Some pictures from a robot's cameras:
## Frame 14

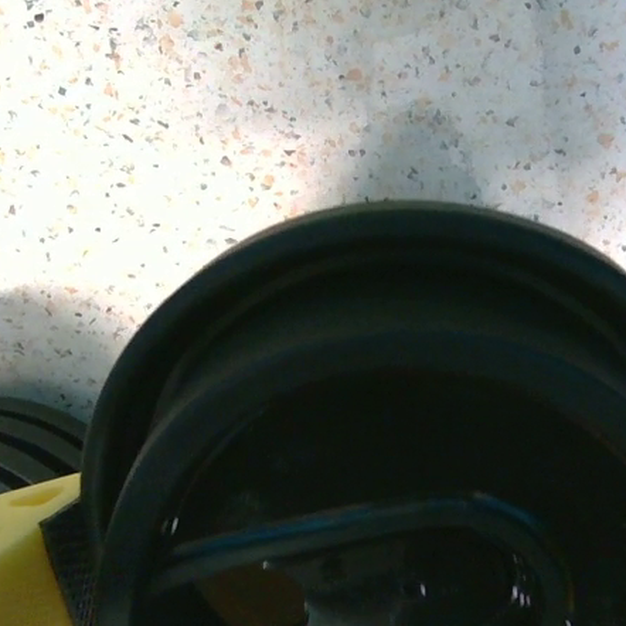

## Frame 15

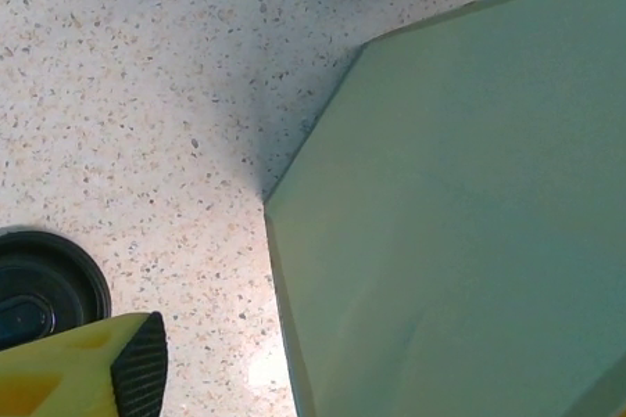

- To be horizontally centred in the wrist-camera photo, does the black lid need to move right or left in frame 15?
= right
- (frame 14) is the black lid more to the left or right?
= right
